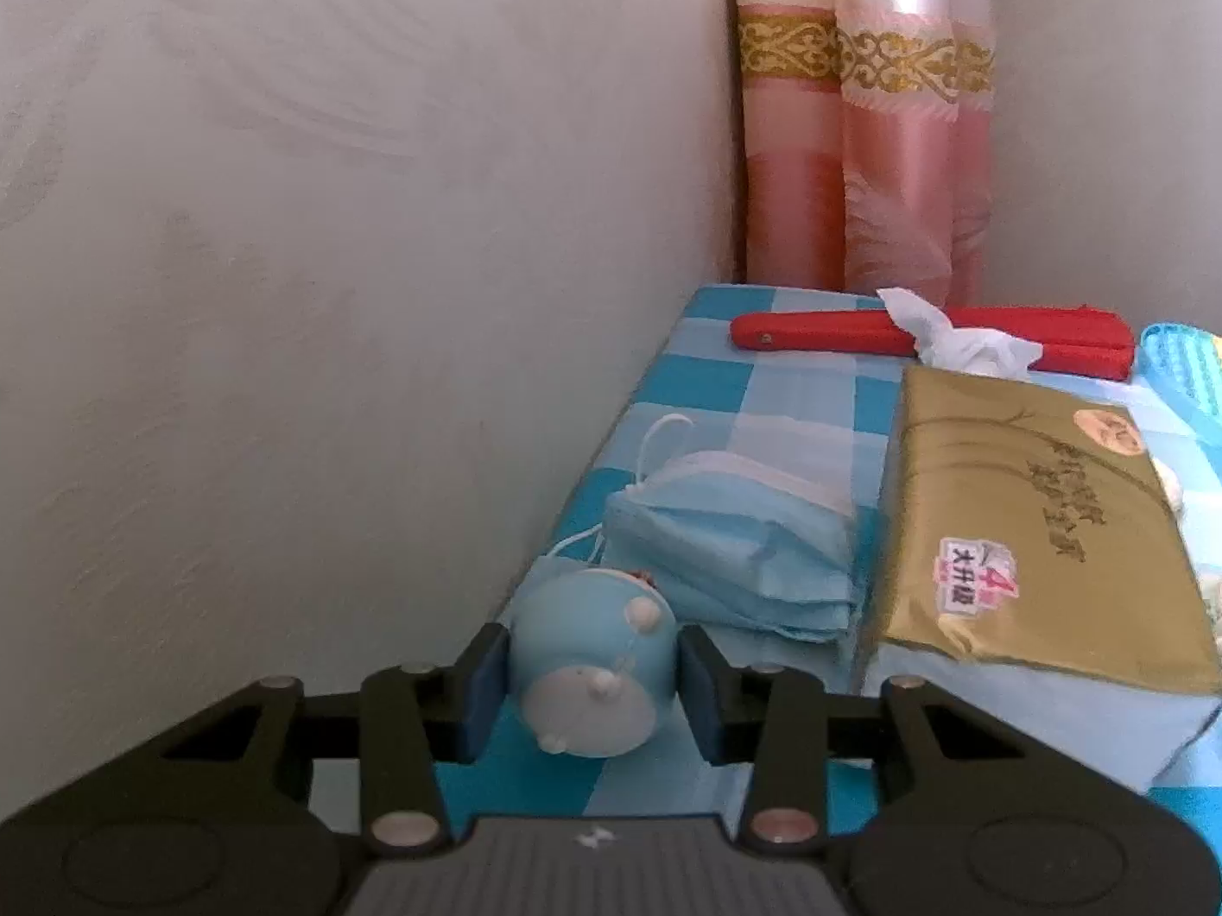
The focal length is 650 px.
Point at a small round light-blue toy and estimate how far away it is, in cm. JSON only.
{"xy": [594, 656], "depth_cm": 13.1}
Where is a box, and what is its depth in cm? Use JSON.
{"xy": [1035, 583], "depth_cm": 12.2}
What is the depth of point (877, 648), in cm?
12.5
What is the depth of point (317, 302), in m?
0.119
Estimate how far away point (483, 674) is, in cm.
11.9
